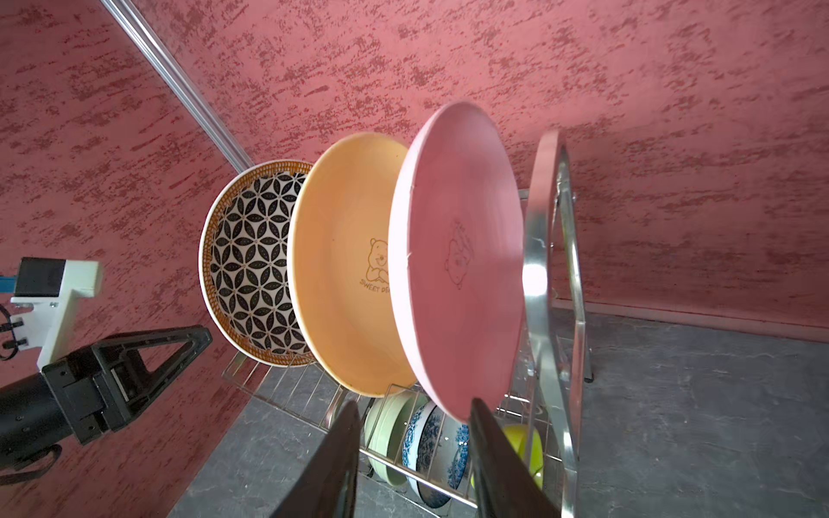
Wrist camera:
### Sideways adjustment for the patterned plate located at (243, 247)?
161 millimetres left

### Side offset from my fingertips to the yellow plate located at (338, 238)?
52 millimetres left

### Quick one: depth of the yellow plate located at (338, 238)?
Around 224 millimetres

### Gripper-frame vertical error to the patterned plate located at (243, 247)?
38 millimetres down

